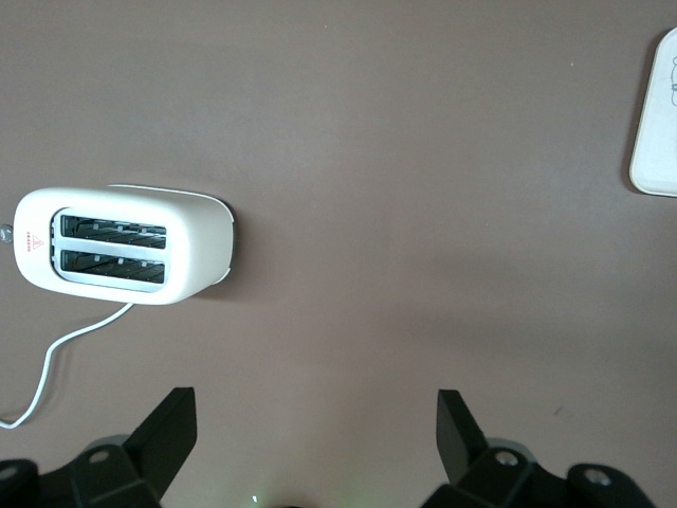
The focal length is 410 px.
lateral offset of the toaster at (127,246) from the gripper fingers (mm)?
About 246 millimetres to the left.
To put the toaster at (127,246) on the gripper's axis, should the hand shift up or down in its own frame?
Move the gripper up.
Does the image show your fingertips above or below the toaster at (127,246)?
In the image, the fingertips are below the toaster at (127,246).
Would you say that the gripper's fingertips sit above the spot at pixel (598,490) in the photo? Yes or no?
Yes.
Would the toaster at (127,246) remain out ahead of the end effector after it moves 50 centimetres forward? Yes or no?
No
